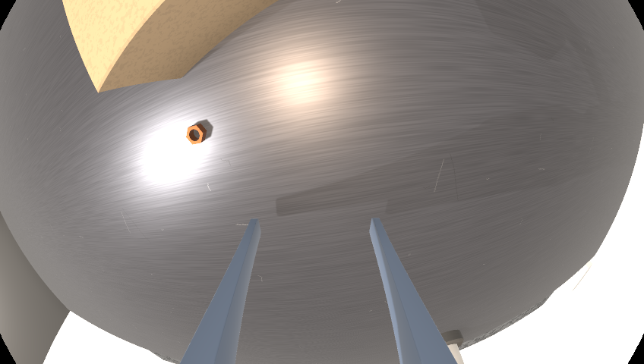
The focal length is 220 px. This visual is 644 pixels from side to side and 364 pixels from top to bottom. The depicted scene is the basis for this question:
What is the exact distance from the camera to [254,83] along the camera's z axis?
9.5cm

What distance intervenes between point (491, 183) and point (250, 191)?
16.1cm

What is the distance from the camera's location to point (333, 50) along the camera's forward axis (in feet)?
0.293

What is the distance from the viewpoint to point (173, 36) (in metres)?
0.051

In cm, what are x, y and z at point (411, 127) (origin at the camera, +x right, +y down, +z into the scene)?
(4.7, -2.9, 10.7)

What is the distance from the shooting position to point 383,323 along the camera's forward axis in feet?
0.662

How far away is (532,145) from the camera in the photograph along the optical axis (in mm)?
112

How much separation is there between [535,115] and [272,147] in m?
0.182

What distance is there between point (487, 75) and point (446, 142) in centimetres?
5.0

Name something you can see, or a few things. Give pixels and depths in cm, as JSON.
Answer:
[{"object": "nut", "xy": [192, 136], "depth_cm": 10.3}]

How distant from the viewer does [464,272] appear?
169mm

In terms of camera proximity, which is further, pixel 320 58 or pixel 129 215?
pixel 129 215

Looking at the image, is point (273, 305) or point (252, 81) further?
point (273, 305)

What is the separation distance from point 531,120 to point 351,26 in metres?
0.139

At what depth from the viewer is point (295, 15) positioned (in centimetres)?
8.1

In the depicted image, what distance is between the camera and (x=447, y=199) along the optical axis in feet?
0.423

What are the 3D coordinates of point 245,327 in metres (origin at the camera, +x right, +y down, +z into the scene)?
(-0.085, 0.162, 0.200)
